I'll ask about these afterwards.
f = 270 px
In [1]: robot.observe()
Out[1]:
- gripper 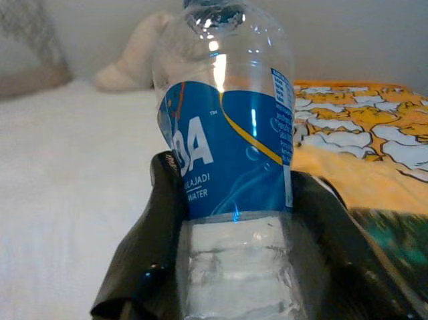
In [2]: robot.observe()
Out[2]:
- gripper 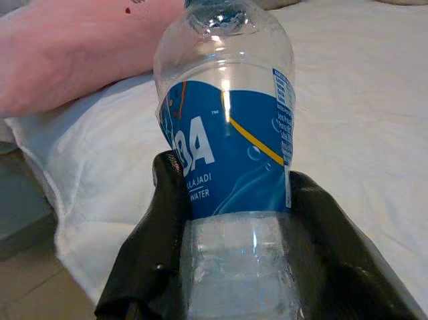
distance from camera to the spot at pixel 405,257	21 centimetres
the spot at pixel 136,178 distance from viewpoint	30 centimetres
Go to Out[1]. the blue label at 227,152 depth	8 centimetres
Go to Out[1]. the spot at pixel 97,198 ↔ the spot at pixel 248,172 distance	38 centimetres
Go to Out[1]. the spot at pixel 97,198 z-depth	41 centimetres
